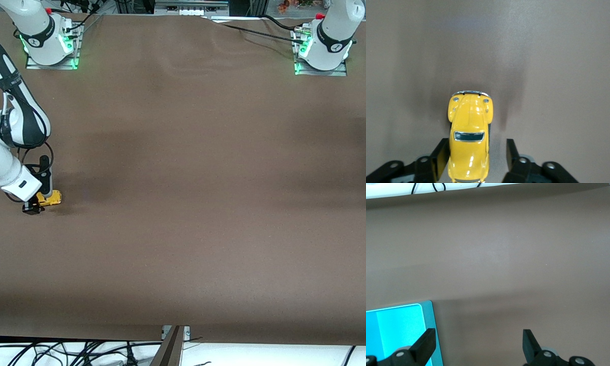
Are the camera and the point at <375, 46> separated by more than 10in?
no
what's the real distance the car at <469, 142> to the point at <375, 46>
5.4in
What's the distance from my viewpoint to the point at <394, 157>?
6.6in
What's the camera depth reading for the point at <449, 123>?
6.6in
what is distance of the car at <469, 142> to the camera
5.3in
